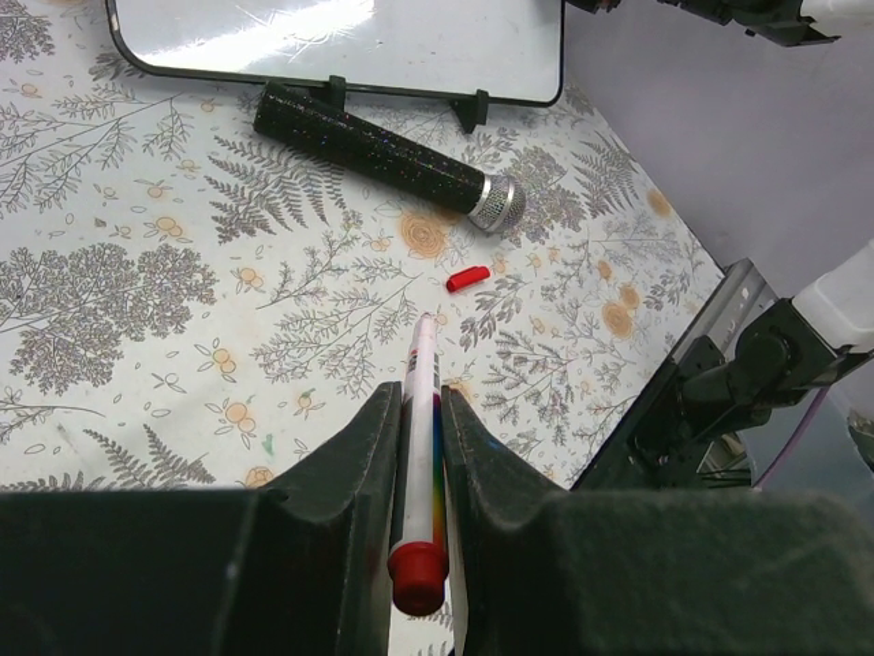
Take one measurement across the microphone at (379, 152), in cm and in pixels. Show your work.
True span ≈ 22.4 cm
Edges: (260, 100), (522, 215)
Span in the image = √((522 − 260)² + (215 − 100)²) = 286 px
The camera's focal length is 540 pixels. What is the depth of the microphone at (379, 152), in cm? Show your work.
Depth = focal length × true span / span in the image = 540 × 22.4 / 286 = 42.3 cm
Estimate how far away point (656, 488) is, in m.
0.466
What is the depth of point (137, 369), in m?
0.303
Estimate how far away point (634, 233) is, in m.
0.606
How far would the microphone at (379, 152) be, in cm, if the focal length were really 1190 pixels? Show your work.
Depth = focal length × true span / span in the image = 1190 × 22.4 / 286 = 93.2 cm
